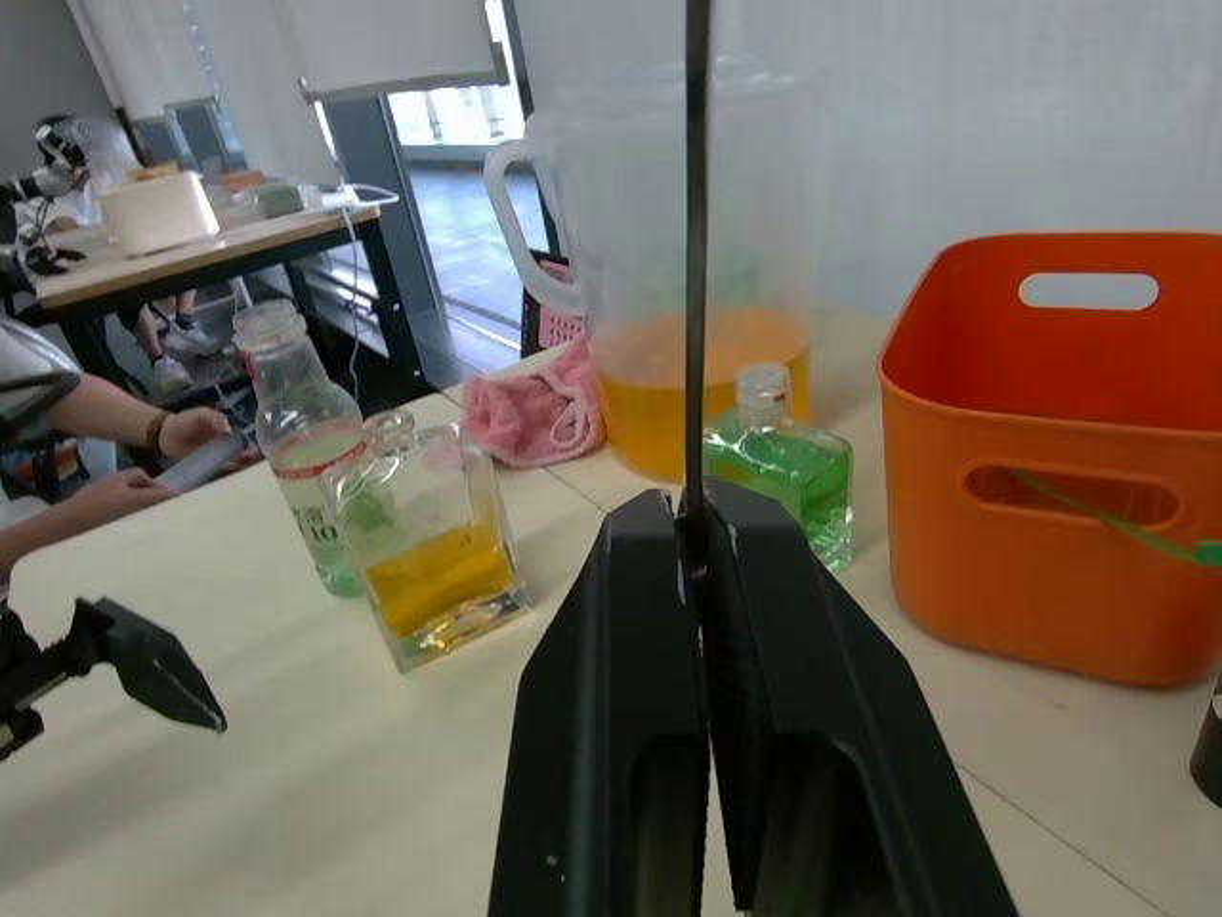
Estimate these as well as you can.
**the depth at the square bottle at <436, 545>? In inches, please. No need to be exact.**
It's 17 in away.

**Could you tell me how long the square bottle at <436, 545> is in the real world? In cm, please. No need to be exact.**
I'd put the square bottle at <436, 545> at 13 cm.

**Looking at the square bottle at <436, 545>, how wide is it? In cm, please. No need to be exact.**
roughly 9 cm

